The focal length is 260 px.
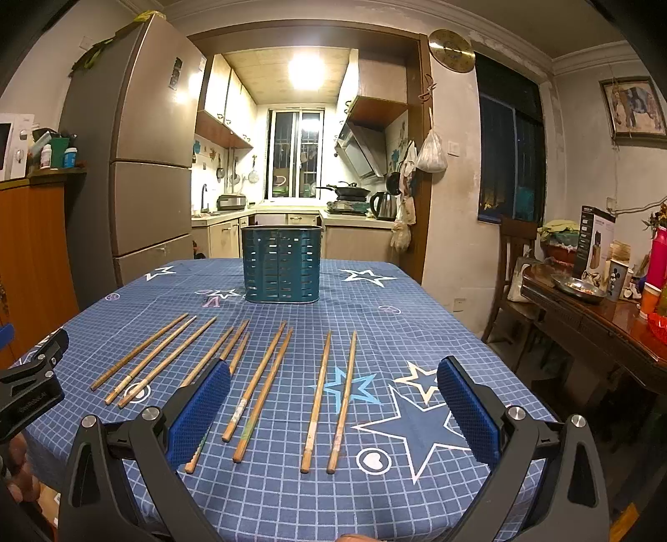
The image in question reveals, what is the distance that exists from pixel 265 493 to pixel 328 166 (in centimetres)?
359.1

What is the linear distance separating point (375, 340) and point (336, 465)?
0.698 feet

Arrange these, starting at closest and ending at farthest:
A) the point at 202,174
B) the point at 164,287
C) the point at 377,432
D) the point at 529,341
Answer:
the point at 377,432 → the point at 164,287 → the point at 529,341 → the point at 202,174

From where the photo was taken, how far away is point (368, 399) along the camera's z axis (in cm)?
24.3

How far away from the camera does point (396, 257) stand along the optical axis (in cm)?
172.0

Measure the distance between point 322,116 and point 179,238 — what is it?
2.985m

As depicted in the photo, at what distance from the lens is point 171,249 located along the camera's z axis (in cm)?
100.5

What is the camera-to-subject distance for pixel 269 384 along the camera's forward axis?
0.835ft

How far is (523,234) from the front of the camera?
1425mm

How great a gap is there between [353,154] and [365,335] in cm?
250.2

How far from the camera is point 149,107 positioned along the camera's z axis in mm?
628

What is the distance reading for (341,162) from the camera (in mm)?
3203

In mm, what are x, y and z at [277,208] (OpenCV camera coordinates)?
(-668, -921, 2999)

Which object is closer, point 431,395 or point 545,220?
point 431,395

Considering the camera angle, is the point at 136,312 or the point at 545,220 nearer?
the point at 136,312

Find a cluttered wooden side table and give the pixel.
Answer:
(600, 316)

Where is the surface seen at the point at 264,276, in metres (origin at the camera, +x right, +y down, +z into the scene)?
(-0.124, -0.014, 0.461)

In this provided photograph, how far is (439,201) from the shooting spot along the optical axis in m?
1.336

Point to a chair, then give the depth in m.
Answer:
(515, 259), 1.421 m
